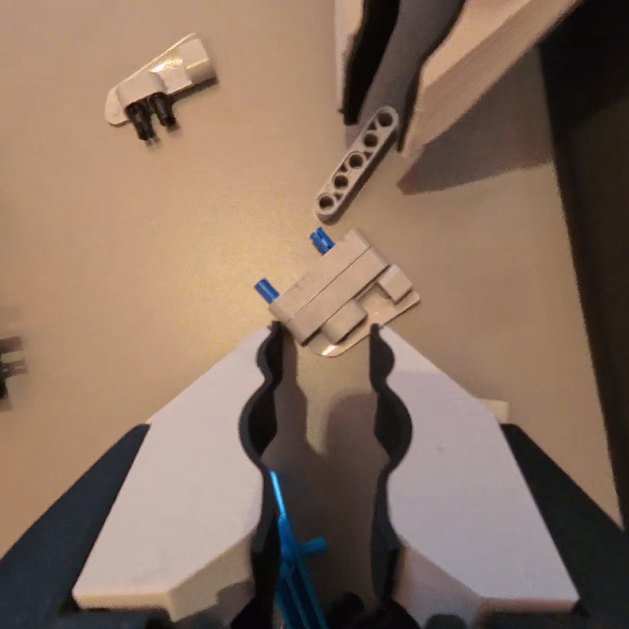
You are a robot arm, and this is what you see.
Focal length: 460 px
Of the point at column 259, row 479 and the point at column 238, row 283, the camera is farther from the point at column 238, row 283.
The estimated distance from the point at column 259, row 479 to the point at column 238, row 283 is 9 cm.
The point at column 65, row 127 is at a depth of 17 cm.
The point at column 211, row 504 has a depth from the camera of 7 cm.
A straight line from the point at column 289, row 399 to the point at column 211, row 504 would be 8 cm long.
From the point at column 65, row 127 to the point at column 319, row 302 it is 10 cm.
